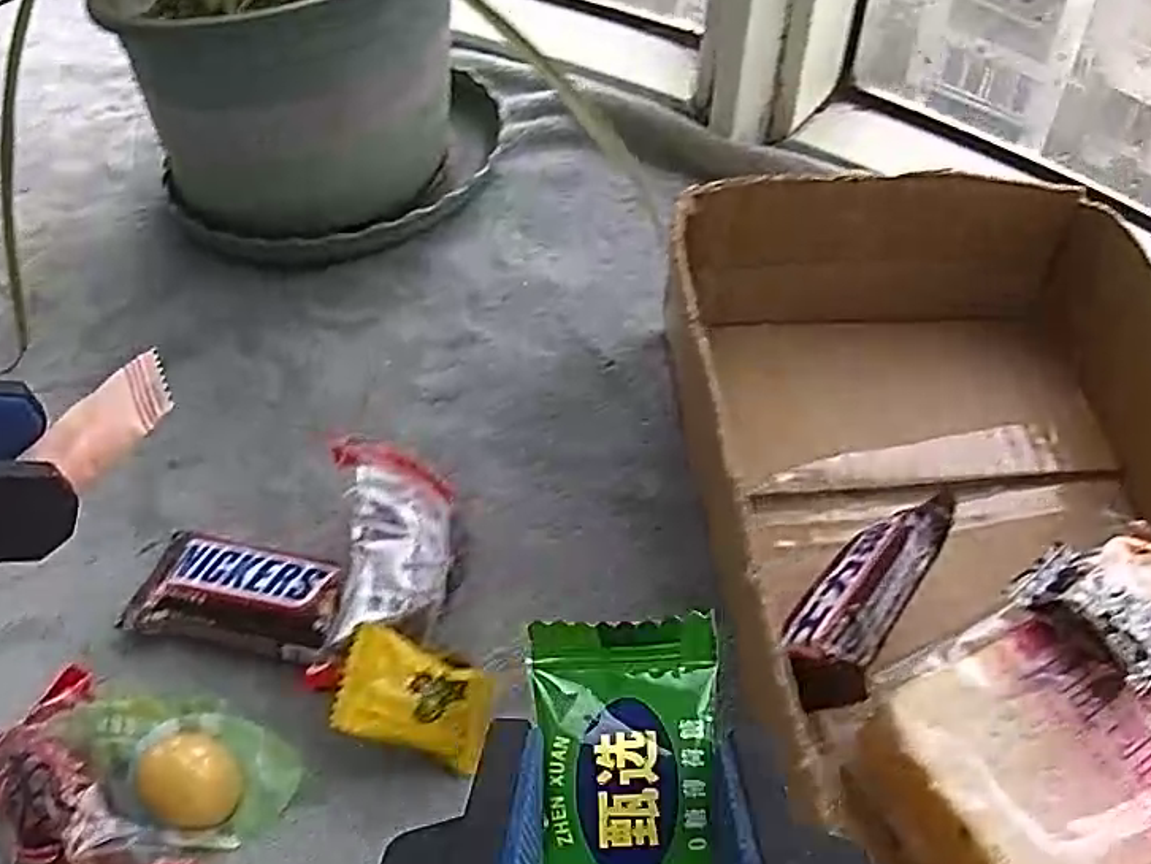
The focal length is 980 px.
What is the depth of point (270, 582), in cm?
26.7
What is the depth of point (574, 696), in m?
0.12
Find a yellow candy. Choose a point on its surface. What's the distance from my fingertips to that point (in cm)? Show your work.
Where the fingertips would meet: at (623, 777), depth ~ 12.9 cm
Yellow candy: at (412, 696), depth ~ 24.3 cm
Forward = object depth - fingertip depth = 24.3 - 12.9 = 11.4 cm
Right of the fingertips ~ -5.3 cm
Down from the fingertips ~ 1.1 cm
Distance = sqrt(forward**2 + right**2 + down**2) = sqrt(11.4**2 + (-5.3)**2 + 1.1**2) = 12.6 cm
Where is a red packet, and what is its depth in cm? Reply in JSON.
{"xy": [48, 791], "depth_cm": 21.1}
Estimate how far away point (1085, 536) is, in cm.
30.7
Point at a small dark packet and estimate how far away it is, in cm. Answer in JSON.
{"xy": [1104, 615], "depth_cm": 23.5}
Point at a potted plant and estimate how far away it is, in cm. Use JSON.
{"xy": [292, 61], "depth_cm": 29.6}
